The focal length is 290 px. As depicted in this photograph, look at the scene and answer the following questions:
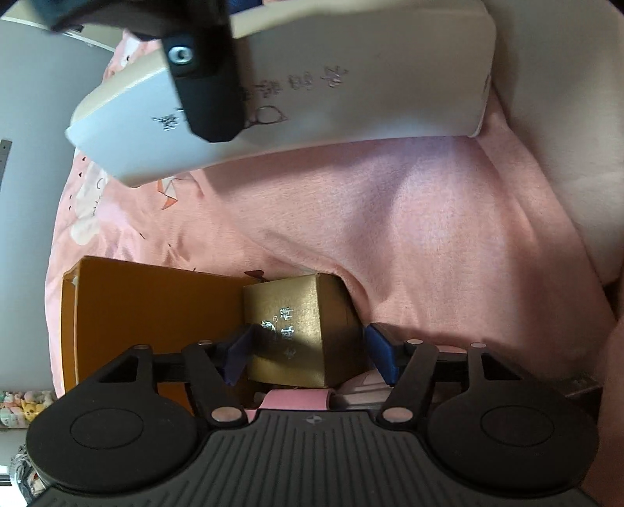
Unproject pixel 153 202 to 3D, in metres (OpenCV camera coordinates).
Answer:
(-0.146, -0.054, 0.233)

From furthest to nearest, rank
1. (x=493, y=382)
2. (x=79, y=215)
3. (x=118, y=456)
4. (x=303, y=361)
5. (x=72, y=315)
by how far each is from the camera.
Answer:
(x=79, y=215)
(x=72, y=315)
(x=303, y=361)
(x=493, y=382)
(x=118, y=456)

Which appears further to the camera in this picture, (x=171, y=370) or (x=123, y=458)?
(x=171, y=370)

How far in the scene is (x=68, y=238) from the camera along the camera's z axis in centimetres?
39.3

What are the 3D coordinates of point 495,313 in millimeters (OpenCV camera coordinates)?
(61, 18, 83)

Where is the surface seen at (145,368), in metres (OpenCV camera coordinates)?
(-0.051, 0.032, 0.073)

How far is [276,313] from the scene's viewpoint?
0.134 metres

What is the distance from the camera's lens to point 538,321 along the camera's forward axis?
71 mm

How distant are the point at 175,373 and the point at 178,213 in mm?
164

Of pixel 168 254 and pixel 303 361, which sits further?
pixel 168 254

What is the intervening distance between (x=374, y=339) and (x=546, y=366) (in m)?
0.070

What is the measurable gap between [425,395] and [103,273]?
0.126 meters

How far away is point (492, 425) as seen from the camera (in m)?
0.050

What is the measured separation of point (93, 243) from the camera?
373 mm

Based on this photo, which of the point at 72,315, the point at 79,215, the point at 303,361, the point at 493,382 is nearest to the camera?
the point at 493,382

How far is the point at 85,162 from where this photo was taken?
1.377 feet

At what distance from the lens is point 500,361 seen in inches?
3.03

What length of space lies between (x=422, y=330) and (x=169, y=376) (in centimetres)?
9.5

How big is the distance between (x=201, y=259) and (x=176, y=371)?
0.403ft

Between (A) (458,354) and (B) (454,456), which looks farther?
(A) (458,354)

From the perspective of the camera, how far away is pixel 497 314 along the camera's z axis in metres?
0.083

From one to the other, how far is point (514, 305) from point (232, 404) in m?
0.088

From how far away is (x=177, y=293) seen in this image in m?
0.128
